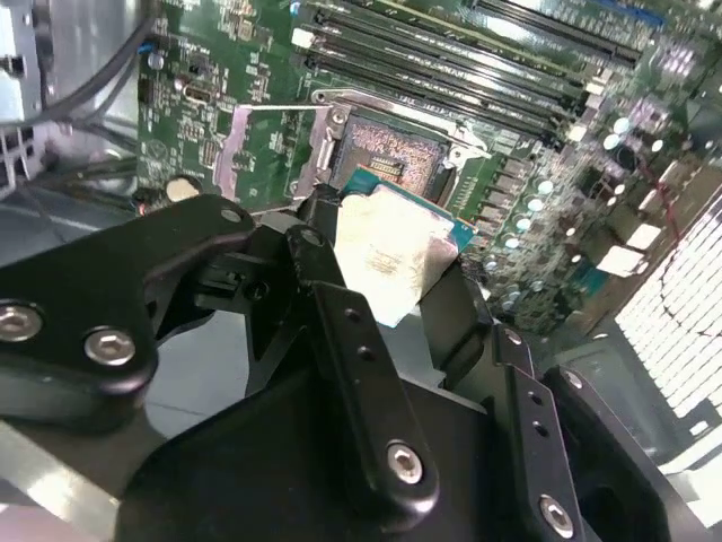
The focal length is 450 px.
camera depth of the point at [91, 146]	279 millimeters
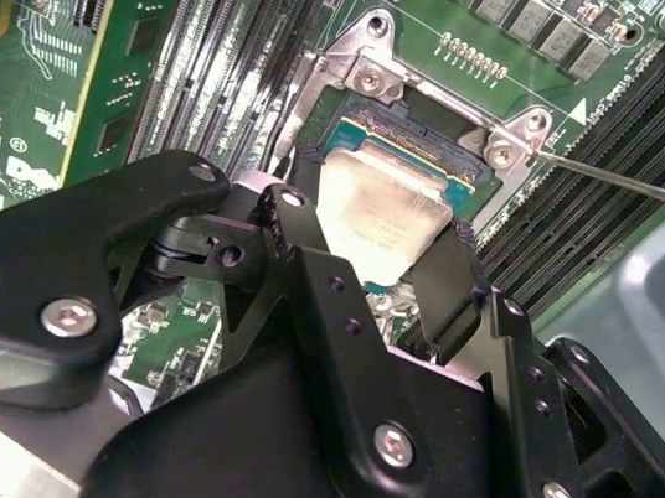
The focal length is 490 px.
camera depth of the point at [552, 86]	139 millimeters
